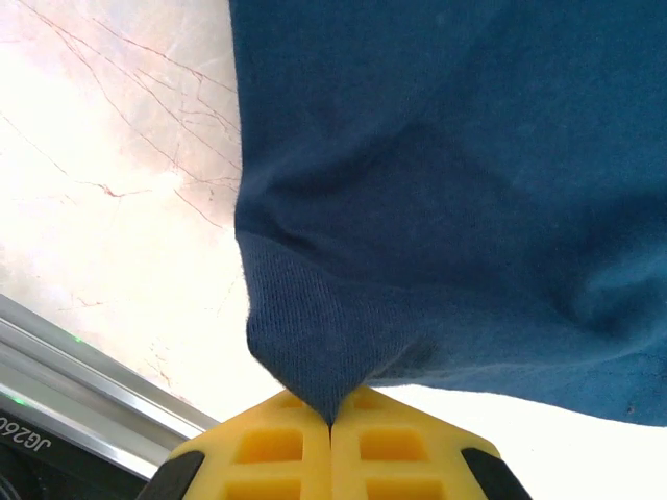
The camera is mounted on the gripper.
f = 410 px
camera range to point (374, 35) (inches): 4
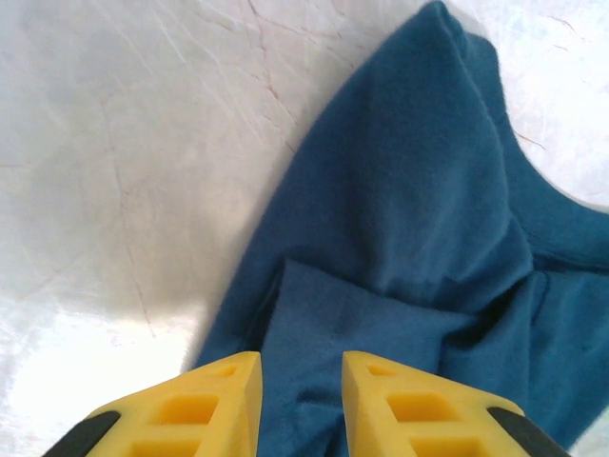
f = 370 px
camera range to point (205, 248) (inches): 4
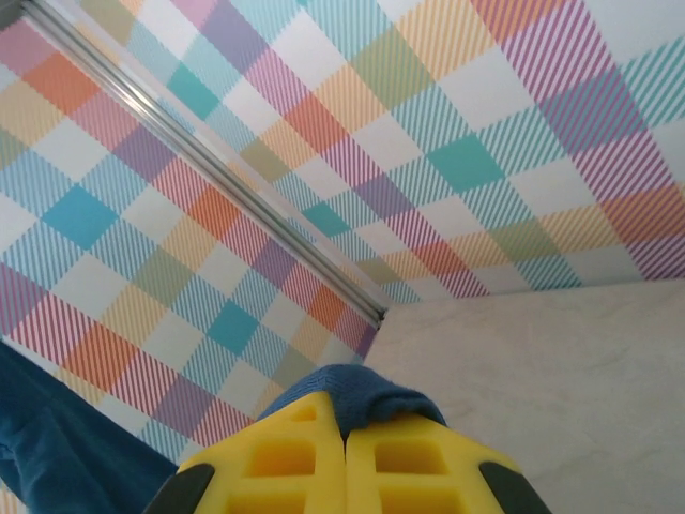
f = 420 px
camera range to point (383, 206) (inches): 30
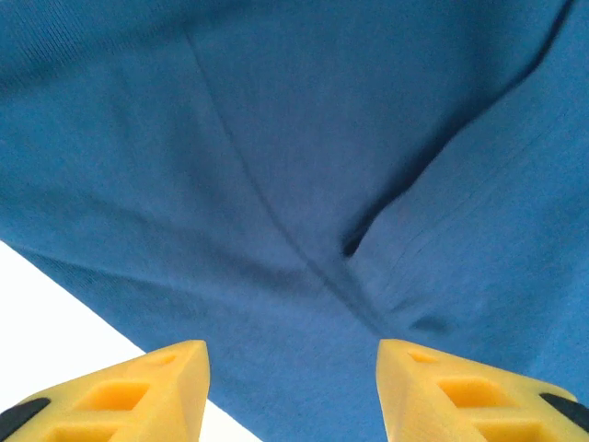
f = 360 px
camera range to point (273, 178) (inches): 5
